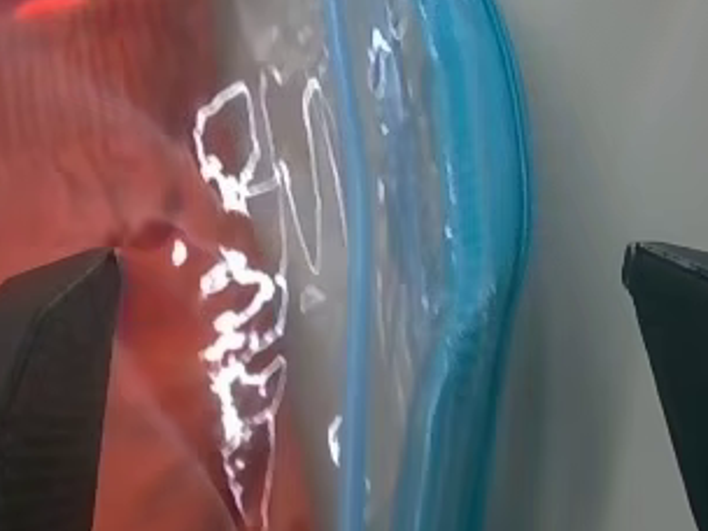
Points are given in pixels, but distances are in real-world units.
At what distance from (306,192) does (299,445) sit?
0.039 meters

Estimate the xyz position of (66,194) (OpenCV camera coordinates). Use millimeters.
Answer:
(-46, -11, 142)

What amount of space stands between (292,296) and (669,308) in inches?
2.17

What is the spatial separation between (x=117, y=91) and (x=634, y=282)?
89 millimetres

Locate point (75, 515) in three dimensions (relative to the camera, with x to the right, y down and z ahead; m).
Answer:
(-0.024, 0.022, 0.079)

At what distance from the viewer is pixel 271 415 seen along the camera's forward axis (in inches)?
4.95

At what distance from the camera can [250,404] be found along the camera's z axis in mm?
126

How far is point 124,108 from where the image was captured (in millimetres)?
148

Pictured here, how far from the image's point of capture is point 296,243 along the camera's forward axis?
0.137 m

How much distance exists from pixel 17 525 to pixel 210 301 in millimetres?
68

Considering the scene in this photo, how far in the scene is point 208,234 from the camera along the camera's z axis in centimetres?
13.8

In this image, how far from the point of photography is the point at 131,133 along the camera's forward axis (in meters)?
0.147

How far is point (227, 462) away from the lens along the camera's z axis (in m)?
0.123

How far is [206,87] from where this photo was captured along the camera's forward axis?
0.155 metres

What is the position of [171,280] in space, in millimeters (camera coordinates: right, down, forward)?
(-27, 2, 133)

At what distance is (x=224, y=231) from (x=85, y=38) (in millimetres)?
45

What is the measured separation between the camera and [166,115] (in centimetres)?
15.2
